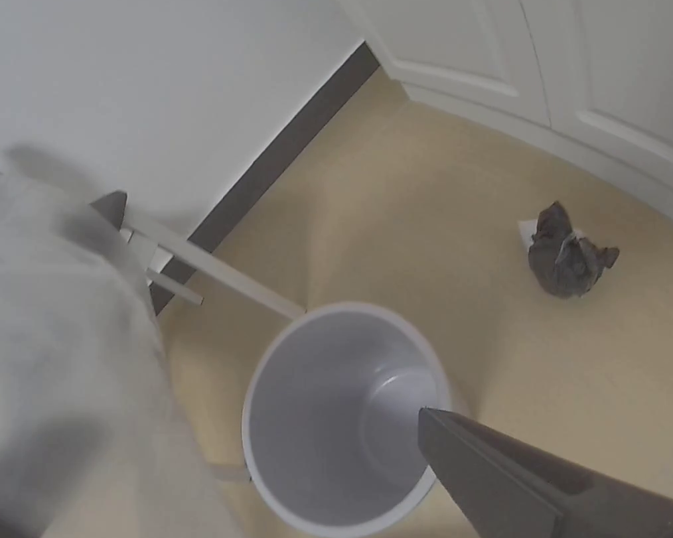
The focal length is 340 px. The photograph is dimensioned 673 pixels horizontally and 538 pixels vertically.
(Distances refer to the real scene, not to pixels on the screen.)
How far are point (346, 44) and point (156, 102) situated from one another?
1.739 ft

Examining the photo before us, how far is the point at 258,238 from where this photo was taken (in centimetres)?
89.8

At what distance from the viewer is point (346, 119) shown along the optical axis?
0.909 metres

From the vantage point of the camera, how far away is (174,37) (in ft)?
1.987

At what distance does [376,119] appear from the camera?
2.757ft

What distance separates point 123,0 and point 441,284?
845 millimetres

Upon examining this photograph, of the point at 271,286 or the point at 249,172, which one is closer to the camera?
the point at 271,286

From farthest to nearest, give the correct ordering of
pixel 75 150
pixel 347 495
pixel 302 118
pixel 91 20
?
pixel 302 118, pixel 75 150, pixel 91 20, pixel 347 495

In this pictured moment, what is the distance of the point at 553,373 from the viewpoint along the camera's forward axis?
436 millimetres

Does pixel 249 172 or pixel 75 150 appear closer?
pixel 75 150

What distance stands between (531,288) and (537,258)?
119 millimetres

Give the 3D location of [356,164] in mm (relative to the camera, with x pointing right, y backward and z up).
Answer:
(54, -813, 249)

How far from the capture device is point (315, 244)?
775mm

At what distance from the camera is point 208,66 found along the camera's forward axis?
68.4 centimetres

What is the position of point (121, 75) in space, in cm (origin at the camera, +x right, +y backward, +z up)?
(-45.9, -58.8, 43.3)

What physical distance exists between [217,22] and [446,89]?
524 millimetres

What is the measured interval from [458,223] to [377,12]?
401 millimetres

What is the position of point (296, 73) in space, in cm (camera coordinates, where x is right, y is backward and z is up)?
(-8.7, -81.0, 50.7)

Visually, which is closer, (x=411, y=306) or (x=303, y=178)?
(x=411, y=306)

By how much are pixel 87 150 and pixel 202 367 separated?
0.609 m

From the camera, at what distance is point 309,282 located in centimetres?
73.6

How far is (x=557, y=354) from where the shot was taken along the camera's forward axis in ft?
1.453

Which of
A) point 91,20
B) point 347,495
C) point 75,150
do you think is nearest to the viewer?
point 347,495
